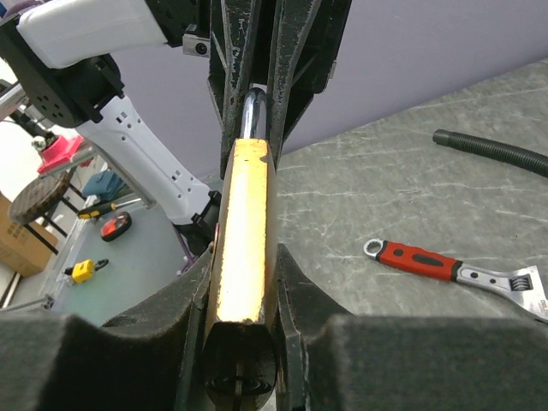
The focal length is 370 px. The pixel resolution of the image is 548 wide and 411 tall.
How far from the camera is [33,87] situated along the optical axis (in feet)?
1.310

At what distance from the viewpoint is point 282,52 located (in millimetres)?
134

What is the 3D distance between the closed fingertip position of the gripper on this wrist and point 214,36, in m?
0.100

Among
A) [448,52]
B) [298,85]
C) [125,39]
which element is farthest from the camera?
[448,52]

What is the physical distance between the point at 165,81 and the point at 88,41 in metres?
0.416

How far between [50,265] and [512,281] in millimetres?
2805

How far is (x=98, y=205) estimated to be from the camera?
1.017 m

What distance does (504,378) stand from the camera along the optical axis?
31 mm

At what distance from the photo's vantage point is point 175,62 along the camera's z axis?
2.348 ft

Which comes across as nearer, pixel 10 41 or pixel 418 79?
pixel 10 41

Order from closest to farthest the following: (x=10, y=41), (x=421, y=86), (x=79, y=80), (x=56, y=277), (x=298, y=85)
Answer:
(x=298, y=85)
(x=10, y=41)
(x=79, y=80)
(x=421, y=86)
(x=56, y=277)

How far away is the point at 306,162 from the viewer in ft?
2.562

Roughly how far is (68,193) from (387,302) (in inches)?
69.89

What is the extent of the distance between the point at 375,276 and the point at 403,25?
45.7 centimetres

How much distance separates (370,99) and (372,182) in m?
0.212

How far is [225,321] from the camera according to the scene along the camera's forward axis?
7.2 centimetres

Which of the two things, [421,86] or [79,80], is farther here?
[421,86]

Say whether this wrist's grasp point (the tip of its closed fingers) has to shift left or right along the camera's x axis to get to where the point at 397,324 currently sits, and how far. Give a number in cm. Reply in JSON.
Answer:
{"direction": "right", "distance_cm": 2.1}

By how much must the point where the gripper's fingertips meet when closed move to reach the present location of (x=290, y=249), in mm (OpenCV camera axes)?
(38, 57, 482)

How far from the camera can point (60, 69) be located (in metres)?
0.395

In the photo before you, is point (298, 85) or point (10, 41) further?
point (10, 41)

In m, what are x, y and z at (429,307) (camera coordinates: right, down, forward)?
(0.194, 0.128, 0.468)

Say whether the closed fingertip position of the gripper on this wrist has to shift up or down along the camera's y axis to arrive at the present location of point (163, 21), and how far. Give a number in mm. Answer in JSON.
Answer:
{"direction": "up", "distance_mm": 158}

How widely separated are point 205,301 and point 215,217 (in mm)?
465

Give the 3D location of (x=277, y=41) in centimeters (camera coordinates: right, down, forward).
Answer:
(0.1, -6.0, 13.4)

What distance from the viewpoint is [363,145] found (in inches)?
29.02

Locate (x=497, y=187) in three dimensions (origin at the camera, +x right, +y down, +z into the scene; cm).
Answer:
(32.3, -2.5, 54.3)
